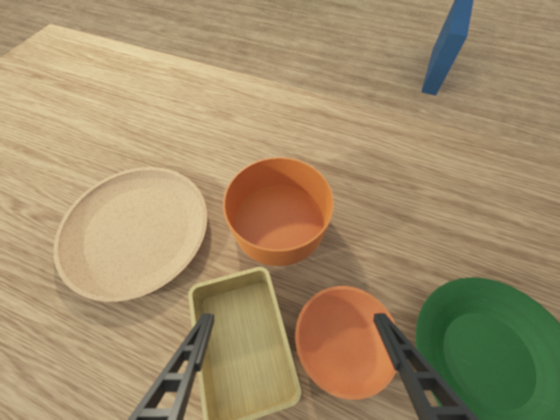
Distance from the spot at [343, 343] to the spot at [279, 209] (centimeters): 16
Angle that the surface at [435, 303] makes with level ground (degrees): 28
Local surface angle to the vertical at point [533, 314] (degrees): 62
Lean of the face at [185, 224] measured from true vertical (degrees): 88
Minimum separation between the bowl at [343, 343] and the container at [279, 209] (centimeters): 4
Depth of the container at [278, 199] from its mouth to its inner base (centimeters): 5
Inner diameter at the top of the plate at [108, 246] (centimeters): 16
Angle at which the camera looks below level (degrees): 60
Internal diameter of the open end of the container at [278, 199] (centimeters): 11
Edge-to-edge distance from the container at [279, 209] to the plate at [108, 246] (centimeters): 3
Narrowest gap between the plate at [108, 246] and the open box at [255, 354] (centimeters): 3
